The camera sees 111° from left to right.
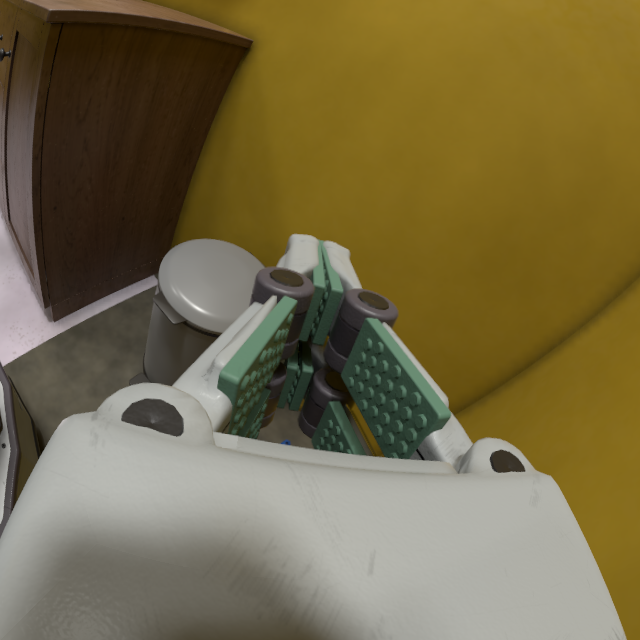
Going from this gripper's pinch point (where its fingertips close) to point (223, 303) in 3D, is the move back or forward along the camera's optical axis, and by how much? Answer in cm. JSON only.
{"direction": "forward", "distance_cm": 44.0}

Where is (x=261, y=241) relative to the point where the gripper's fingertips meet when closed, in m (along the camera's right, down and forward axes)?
(-0.133, -0.183, 0.634)

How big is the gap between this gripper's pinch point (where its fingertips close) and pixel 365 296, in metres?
0.044

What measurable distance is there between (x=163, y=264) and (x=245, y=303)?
0.582 ft

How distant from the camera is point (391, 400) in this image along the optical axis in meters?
0.070

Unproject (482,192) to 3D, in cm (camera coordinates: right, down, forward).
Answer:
(27.2, -21.4, 48.0)

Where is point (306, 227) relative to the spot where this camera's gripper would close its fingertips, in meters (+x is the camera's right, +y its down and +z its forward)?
(-0.022, -0.193, 0.556)

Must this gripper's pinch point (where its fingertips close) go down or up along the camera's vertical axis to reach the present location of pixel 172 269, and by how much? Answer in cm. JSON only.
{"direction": "up", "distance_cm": 8.9}

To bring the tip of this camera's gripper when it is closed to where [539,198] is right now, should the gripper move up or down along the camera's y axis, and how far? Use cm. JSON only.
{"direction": "up", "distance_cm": 19.5}

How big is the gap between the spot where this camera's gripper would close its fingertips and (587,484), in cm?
36.7

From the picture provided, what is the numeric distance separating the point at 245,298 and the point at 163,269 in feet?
0.546

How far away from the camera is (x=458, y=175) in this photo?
0.488m

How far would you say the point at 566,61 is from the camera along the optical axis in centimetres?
29.9

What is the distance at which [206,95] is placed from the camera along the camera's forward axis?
59.0 cm

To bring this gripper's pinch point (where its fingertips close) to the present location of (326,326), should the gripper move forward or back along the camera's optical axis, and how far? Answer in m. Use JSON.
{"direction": "back", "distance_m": 0.031}

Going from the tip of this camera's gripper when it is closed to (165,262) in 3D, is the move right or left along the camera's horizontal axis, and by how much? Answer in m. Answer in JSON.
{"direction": "left", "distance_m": 0.286}

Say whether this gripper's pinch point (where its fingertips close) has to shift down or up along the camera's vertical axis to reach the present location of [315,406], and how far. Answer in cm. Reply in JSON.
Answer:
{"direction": "down", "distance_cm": 3.1}

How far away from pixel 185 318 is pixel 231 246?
0.700 ft

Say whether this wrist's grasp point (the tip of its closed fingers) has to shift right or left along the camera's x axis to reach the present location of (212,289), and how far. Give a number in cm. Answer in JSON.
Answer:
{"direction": "left", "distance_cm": 18.6}

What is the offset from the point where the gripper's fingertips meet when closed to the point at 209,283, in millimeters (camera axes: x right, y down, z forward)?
(-193, -62, 442)
